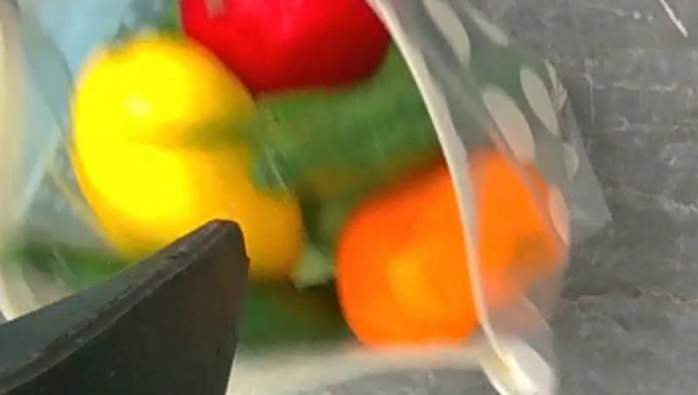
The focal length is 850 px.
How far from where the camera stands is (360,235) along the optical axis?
0.265 m

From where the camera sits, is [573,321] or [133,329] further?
[573,321]

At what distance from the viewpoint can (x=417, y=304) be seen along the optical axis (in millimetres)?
254

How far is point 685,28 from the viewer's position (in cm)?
42.3

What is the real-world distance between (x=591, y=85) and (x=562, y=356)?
14.0 cm

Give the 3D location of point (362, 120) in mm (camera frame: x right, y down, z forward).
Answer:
(5, -24, 259)

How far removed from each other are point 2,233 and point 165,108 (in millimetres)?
54

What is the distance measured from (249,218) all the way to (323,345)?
0.156 feet

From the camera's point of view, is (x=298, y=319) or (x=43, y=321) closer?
(x=43, y=321)

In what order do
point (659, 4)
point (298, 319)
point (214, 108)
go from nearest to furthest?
point (214, 108), point (298, 319), point (659, 4)

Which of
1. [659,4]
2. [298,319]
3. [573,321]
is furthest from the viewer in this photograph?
[659,4]

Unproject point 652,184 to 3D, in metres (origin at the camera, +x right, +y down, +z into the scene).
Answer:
(0.153, -0.006, 0.409)

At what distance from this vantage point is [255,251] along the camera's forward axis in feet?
0.865

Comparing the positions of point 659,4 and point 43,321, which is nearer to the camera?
point 43,321

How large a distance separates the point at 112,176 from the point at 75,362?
6.31 inches

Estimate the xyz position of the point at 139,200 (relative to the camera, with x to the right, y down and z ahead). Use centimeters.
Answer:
(-5.7, 0.0, 25.1)

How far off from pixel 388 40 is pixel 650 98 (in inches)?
7.95

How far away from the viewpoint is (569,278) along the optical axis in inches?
16.04

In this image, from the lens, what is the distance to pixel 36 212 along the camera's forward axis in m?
0.255

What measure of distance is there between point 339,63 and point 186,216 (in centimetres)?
6.6

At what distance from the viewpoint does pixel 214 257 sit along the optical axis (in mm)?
138

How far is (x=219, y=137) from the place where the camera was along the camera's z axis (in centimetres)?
25.4

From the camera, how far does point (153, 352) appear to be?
116 millimetres
